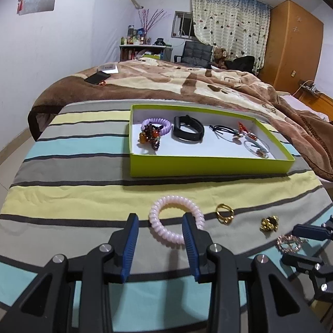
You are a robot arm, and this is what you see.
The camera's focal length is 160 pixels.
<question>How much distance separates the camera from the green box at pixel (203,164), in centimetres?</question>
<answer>Close to 18.4 centimetres.</answer>
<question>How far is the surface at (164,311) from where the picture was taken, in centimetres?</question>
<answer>About 8.5 centimetres.</answer>
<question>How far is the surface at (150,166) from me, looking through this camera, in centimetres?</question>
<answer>17.5 centimetres.</answer>
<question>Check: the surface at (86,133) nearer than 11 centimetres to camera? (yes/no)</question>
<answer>no</answer>
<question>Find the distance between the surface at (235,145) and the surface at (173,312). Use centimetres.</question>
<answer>I'd say 26.6 centimetres.</answer>
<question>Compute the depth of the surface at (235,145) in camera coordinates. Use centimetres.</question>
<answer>Estimated at 26.9 centimetres.</answer>
